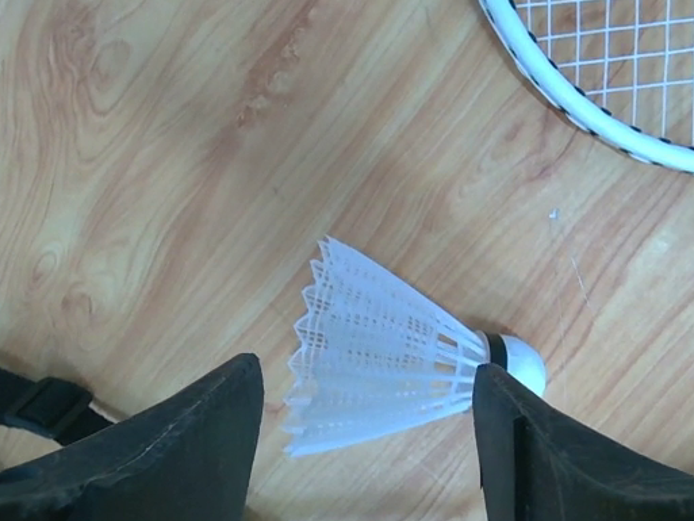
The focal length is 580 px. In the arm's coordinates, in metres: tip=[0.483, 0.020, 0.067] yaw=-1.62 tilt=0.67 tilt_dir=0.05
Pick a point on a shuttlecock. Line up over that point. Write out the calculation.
Shuttlecock: at (388, 351)
Going straight down, the gripper lands at: (371, 352)
Error right in the image ≈ 0.005 m
Error up in the image ≈ 0.000 m
Image right, in the arm's axes = (cos(yaw), sin(yaw)) = (cos(-1.62), sin(-1.62)) = (-0.049, -0.999)
Image up, in the arm's axes = (-sin(yaw), cos(yaw)) = (0.999, -0.049)
Move = error right * image right + error up * image up = 0.005 * (-0.049, -0.999) + 0.000 * (0.999, -0.049) = (0.000, -0.005) m
Goal = tip + move = (0.483, 0.020) + (0.000, -0.005) = (0.483, 0.015) m
Distance to move = sqrt(0.000^2 + (-0.005)^2) = 0.005 m
Lined up before the move (within 0.02 m)? 0.005 < 0.02, so yes
